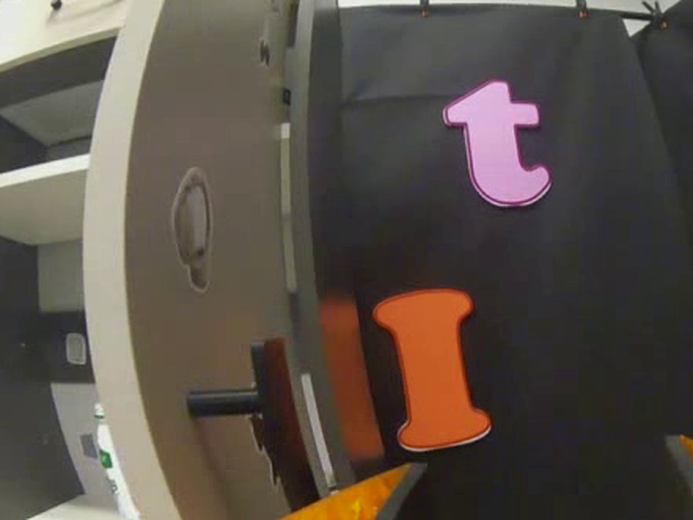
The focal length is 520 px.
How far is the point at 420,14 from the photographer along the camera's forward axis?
1066 millimetres

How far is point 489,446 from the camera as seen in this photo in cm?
87.3

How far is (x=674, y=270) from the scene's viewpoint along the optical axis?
88.1cm

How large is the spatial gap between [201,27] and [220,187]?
0.091 metres

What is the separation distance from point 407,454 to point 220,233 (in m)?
0.774

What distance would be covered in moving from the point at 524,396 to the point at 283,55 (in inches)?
30.63

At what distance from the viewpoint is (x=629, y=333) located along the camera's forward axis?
0.872m

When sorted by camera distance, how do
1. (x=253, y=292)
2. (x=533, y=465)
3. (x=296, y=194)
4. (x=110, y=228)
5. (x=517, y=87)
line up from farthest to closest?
(x=517, y=87) → (x=533, y=465) → (x=296, y=194) → (x=253, y=292) → (x=110, y=228)

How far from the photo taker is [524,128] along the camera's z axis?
964 mm

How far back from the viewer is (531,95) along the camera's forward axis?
98.1 cm

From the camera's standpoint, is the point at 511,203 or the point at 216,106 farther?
the point at 511,203

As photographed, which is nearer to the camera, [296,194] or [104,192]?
[104,192]

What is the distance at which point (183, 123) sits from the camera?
203mm

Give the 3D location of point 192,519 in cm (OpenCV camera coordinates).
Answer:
(-5.9, 9.2, 14.0)

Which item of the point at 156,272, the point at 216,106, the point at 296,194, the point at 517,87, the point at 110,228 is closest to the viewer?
the point at 110,228

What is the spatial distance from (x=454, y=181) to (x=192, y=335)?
0.830 meters

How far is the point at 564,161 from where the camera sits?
0.943m

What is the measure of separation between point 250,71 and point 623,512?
1092mm

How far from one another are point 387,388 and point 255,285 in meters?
0.648

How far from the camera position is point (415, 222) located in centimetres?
94.2

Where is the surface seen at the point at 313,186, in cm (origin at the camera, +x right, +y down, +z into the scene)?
(-3.1, -7.1, 43.4)

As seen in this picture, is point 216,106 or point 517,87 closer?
point 216,106

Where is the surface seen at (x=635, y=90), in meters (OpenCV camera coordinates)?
(0.644, -0.459, 0.962)
